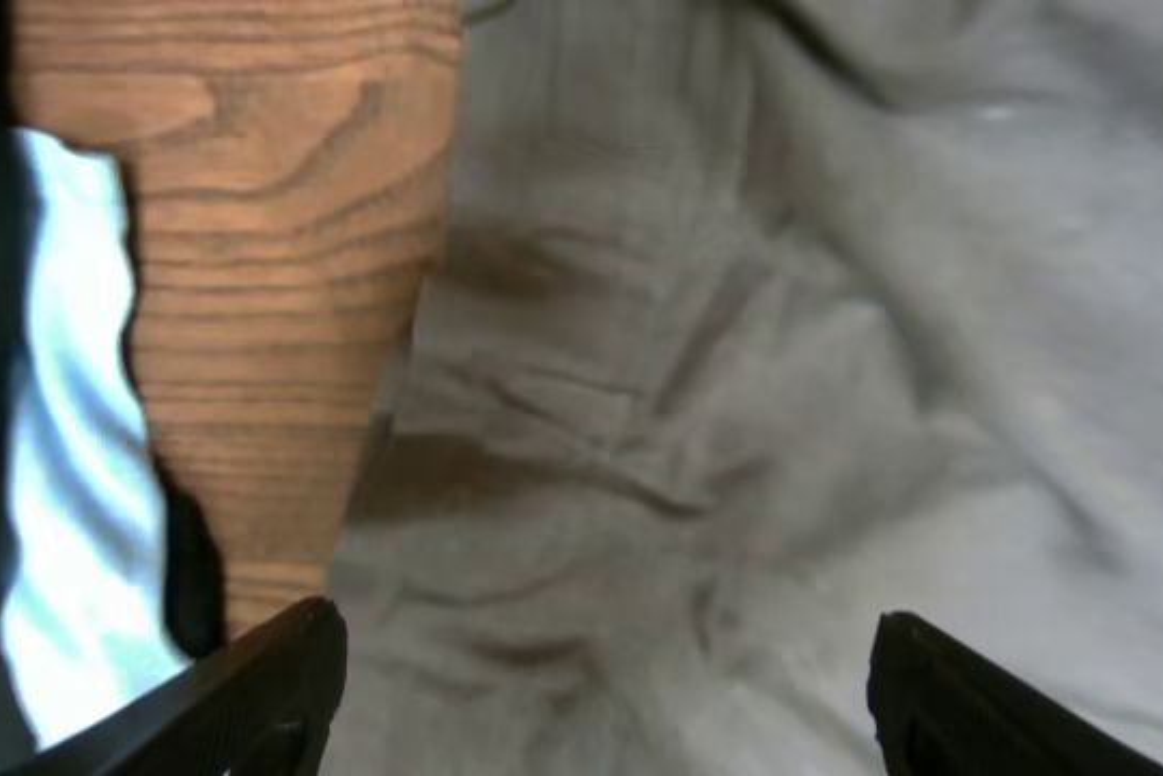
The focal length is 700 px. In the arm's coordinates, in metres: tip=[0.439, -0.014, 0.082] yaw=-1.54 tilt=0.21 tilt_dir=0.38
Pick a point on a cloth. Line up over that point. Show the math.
Cloth: pixel (851, 358)
Spot straight below the gripper: (631, 443)
Error right in the image ≈ 0.051 m
Error up in the image ≈ 0.022 m
Image right, in the arm's axes = (cos(yaw), sin(yaw)) = (cos(-1.54), sin(-1.54)) = (0.031, -1.000)
Image up, in the arm's axes = (-sin(yaw), cos(yaw)) = (1.000, 0.031)
Move = error right × image right + error up × image up = 0.051 × (0.031, -1.000) + 0.022 × (1.000, 0.031) = (0.024, -0.050) m
Target = tip + move = (0.439, -0.014) + (0.024, -0.050) = (0.463, -0.064) m
Length of the move = √(0.024² + (-0.050)²) = 0.055 m
Lined up already (within 0.02 m)? 0.055 ≥ 0.02, so no
